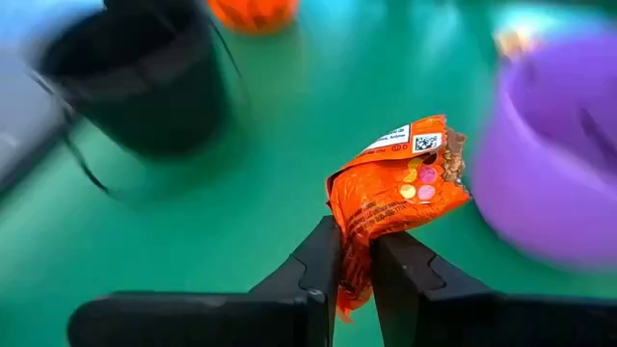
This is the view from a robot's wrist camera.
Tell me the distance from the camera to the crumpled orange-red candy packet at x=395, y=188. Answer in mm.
92

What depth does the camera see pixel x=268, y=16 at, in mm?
506

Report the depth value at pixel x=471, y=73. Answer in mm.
424

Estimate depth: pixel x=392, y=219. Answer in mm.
87

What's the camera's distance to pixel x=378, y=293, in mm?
86

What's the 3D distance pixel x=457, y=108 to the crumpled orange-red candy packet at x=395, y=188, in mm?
351

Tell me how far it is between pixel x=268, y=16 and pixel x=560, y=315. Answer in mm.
556

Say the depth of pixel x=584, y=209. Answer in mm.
191

